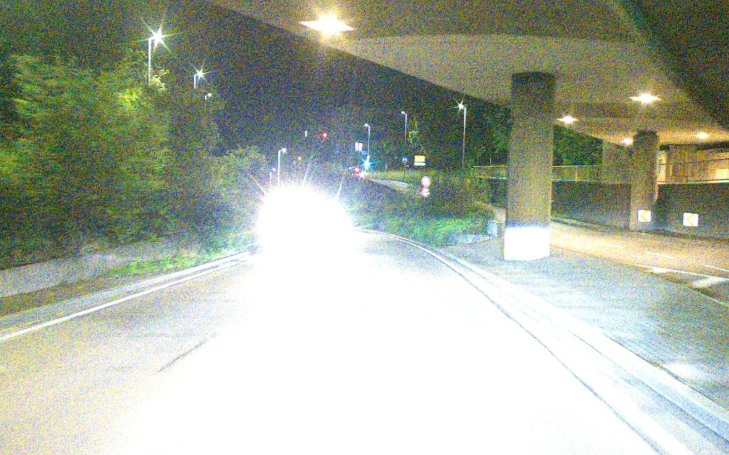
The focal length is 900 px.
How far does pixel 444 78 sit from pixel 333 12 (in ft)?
33.7

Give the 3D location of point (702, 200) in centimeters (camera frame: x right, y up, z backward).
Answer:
(1538, 118, -3991)

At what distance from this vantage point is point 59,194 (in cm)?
1847

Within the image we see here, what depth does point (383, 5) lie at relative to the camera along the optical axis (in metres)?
17.9

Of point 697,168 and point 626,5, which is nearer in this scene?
point 626,5

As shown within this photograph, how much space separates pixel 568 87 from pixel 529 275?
400 inches

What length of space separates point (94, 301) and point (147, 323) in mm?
2997

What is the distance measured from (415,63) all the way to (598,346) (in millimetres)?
16213

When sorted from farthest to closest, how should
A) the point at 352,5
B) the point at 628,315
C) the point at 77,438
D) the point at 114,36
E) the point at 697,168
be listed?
the point at 697,168
the point at 114,36
the point at 352,5
the point at 628,315
the point at 77,438

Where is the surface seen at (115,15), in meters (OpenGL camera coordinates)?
(-12.79, 10.45, -47.22)

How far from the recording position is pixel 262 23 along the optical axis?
67.4ft

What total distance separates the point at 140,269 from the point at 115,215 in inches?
64.2

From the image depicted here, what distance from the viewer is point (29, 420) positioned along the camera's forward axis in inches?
274

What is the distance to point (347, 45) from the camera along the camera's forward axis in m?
23.2

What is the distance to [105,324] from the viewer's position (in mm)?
12853

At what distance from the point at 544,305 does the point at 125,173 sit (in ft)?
31.2

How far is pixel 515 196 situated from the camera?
1045 inches

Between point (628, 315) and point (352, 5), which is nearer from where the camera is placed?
point (628, 315)

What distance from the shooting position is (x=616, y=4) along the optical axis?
16.9 meters

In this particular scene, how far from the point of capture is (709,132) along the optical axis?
140 feet

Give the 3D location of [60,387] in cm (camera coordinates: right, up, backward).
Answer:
(-267, -134, -818)

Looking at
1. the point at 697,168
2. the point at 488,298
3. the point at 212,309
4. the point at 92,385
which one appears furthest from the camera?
the point at 697,168
